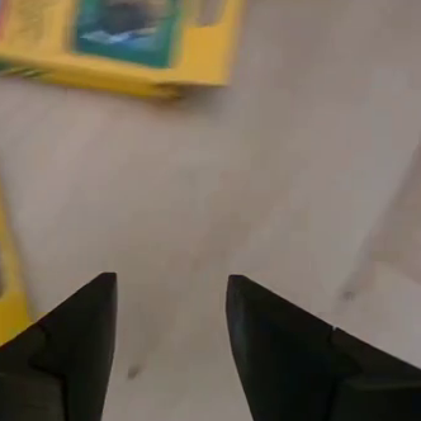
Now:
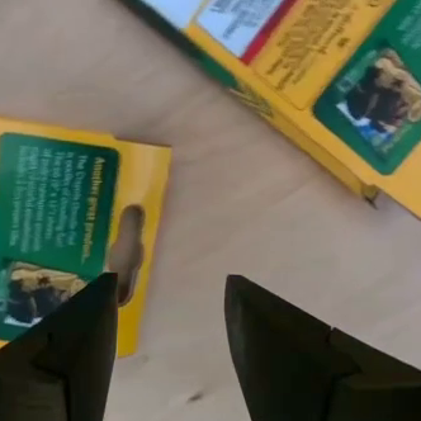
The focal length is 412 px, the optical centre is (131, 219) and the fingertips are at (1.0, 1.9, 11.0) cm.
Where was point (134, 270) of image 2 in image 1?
out of view
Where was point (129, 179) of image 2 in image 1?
out of view
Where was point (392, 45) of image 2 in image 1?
out of view
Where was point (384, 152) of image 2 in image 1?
[160, 50]
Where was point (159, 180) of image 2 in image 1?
out of view
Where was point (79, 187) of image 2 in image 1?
out of view
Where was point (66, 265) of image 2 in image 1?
out of view
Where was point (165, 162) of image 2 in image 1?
out of view
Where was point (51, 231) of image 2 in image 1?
out of view
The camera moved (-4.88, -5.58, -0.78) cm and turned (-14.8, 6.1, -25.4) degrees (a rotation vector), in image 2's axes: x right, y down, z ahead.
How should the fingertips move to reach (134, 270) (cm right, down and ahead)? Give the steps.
Same point in image 1: out of view, so can't triangulate
Depth: about 12.6 cm
Right of the camera = (x - centre x) * depth / focal length = (134 - 131) * 12.6 / 412 = 0.1 cm
Down from the camera = (y - centre y) * depth / focal length = (270 - 219) * 12.6 / 412 = 1.6 cm
Offset = (right, down, depth) - fingertips = (0.1, 1.6, 12.6) - (1.0, 1.9, 11.0) = (-0.9, -0.3, 1.6) cm
If I closed now, would that point be between the fingertips? no
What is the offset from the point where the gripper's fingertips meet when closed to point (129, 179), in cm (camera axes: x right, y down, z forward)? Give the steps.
Same point in image 1: out of view, so can't triangulate
Depth: about 11.5 cm
Right of the camera = (x - centre x) * depth / focal length = (129 - 131) * 11.5 / 412 = -0.1 cm
Down from the camera = (y - centre y) * depth / focal length = (179 - 219) * 11.5 / 412 = -1.1 cm
Offset = (right, down, depth) - fingertips = (-0.1, -1.1, 11.5) - (1.0, 1.9, 11.0) = (-1.1, -3.0, 0.5) cm
If I closed now, would that point be between the fingertips? no
